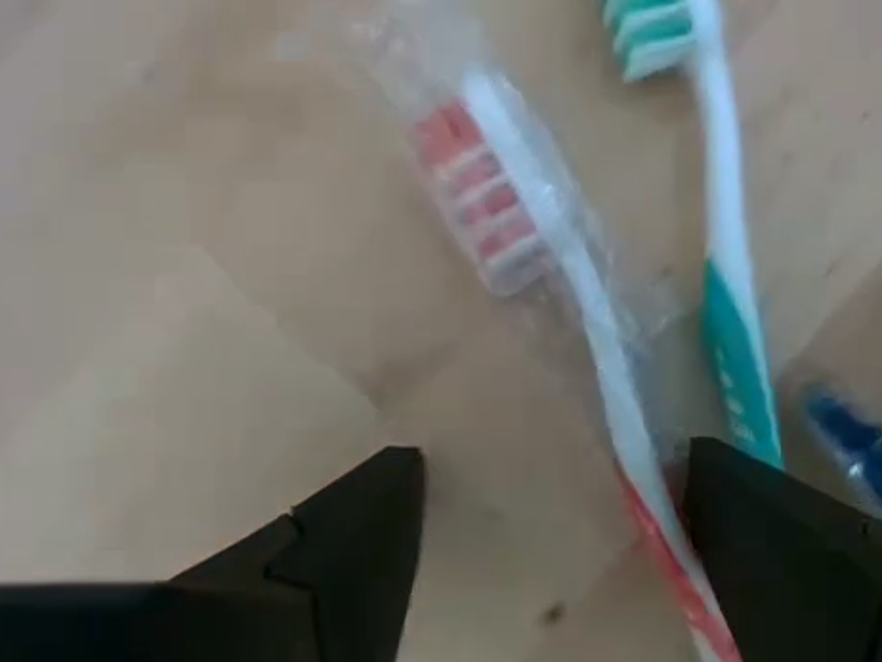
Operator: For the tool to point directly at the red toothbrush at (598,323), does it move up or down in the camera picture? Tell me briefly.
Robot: Should be up.
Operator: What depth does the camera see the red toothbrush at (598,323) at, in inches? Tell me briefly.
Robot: About 4 in.
